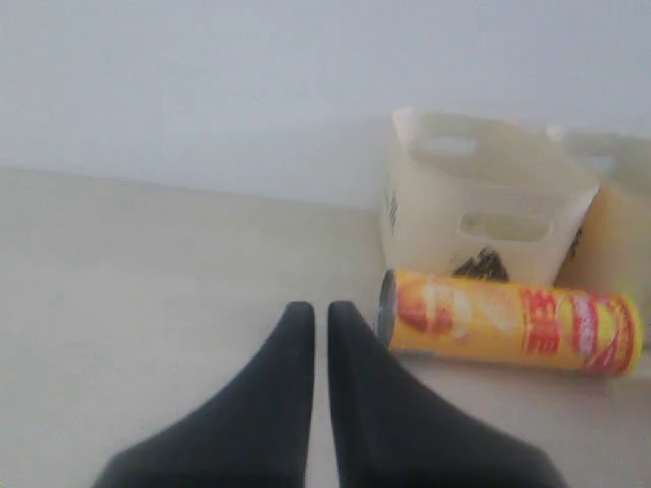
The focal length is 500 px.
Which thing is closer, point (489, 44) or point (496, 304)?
point (496, 304)

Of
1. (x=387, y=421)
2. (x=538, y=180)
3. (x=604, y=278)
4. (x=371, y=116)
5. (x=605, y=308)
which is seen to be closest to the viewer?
(x=387, y=421)

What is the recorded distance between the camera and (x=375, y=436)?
0.061 metres

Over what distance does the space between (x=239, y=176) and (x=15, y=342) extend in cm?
34.9

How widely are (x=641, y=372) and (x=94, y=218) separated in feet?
1.974

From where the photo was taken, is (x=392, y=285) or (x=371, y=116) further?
(x=371, y=116)

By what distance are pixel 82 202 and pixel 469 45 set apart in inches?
20.24

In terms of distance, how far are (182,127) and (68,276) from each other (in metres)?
0.248

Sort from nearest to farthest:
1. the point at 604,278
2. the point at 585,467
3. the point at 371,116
1. the point at 585,467
2. the point at 604,278
3. the point at 371,116

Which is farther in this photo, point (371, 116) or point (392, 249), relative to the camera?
point (371, 116)

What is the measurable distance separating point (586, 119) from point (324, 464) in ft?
1.785

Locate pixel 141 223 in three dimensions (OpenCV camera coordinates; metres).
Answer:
(-0.218, 0.002, 0.603)

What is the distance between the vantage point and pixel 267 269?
21.44 inches

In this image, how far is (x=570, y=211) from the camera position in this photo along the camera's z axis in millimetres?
440

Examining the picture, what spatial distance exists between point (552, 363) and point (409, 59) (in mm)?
380

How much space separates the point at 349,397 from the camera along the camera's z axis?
0.247 feet

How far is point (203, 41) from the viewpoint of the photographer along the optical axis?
0.606 meters

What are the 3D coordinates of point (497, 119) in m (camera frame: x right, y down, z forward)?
(0.223, -0.130, 0.642)

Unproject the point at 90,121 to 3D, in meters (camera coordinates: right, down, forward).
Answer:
(-0.301, -0.129, 0.652)

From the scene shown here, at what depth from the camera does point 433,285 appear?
0.426 meters

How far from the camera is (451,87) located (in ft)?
2.072

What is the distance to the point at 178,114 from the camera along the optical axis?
64.7cm

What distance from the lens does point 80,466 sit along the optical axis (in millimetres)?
317
